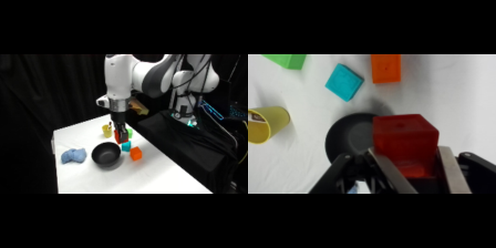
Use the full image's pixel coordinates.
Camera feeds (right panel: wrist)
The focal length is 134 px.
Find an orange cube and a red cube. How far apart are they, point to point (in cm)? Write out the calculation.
Orange cube: pixel (385, 68), depth ≈ 25.3 cm
Red cube: pixel (405, 139), depth ≈ 10.4 cm
Difference in the image plane ≈ 12.0 cm
Depth difference = 25.3 − 10.4 = 14.9 cm
Straight-line distance = √(difference in the image plane² + depth difference²) = √(12.0² + 14.9²) = 19.1 cm
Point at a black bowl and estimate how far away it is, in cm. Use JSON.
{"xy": [350, 139], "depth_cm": 35.2}
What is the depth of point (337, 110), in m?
0.334
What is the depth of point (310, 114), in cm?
34.3
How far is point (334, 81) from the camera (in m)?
0.266
